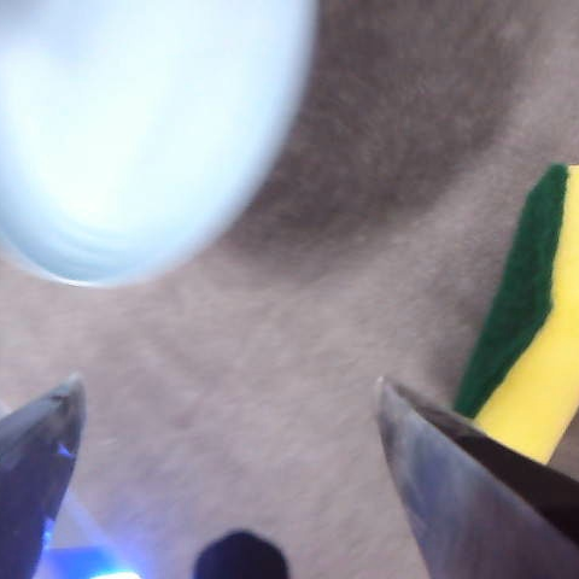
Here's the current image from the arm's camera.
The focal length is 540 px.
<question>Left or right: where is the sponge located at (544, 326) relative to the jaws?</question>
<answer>Right</answer>
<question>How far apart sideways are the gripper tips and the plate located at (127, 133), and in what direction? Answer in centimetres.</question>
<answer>4.6 cm left</answer>
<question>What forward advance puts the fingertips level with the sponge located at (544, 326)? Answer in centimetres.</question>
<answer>Approx. 4.7 cm</answer>
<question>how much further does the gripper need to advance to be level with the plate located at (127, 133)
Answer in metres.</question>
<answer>Approx. 0.132 m</answer>
